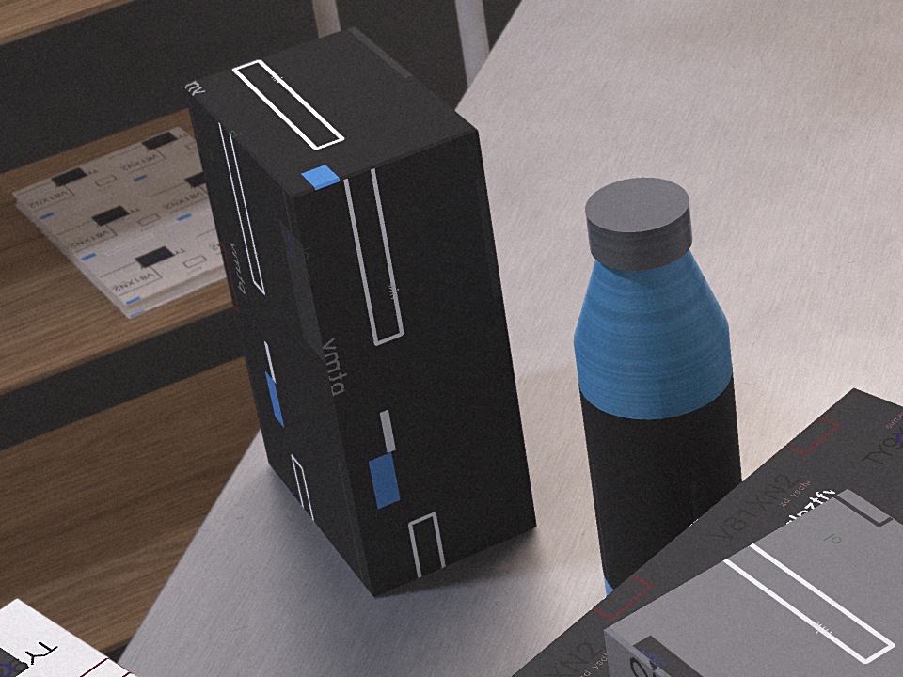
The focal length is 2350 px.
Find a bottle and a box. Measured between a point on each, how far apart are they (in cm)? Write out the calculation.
Bottle: at (651, 375), depth ≈ 68.0 cm
Box: at (367, 303), depth ≈ 71.9 cm
Offset in the image plane ≈ 8.6 cm
Depth offset = 71.9 − 68.0 = 3.9 cm
Distance = √(offset in the image plane² + depth offset²) = √(8.6² + 3.9²) = 9.4 cm
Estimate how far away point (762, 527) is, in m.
0.62
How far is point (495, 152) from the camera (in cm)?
101.1
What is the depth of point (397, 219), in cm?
71.0
